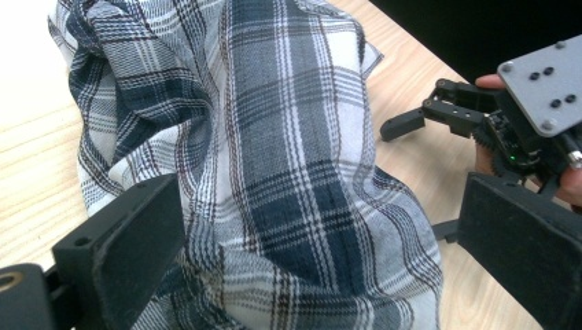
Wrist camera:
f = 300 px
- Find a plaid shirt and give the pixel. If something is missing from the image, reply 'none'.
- [288, 171]
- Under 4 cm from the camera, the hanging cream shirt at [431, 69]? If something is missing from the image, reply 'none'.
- none
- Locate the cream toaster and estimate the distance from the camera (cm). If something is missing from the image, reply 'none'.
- none
